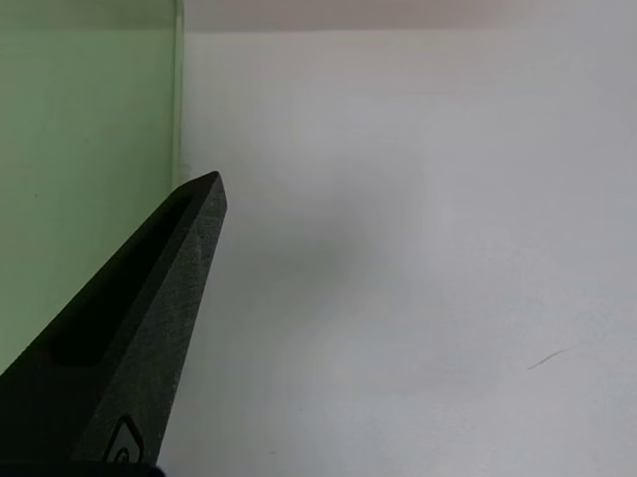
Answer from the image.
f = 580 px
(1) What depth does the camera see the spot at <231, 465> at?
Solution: 30.9cm
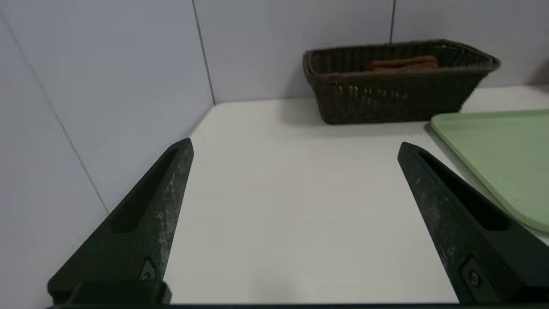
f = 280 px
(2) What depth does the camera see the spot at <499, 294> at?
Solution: 6.6cm
